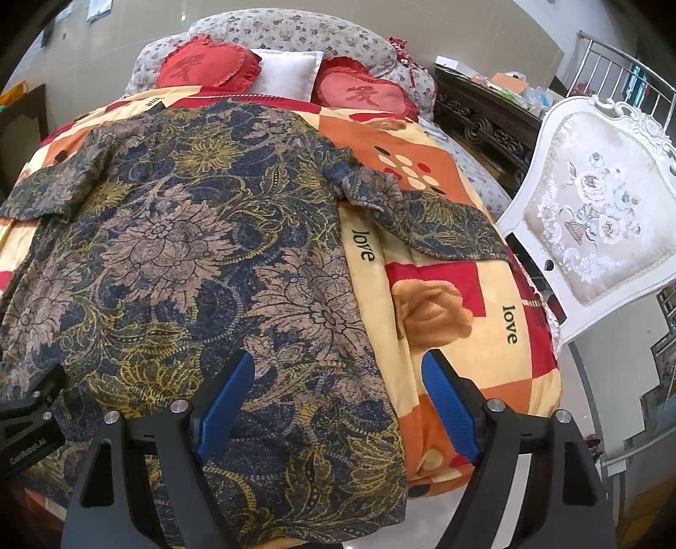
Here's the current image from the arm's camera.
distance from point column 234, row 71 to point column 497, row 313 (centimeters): 91.3
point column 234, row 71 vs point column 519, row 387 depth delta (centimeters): 29.7
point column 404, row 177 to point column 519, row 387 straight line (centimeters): 36.6
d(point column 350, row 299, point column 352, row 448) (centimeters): 12.8
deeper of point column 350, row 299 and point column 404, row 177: point column 404, row 177
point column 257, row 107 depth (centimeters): 34.7
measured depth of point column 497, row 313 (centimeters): 30.0
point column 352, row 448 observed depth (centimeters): 15.1
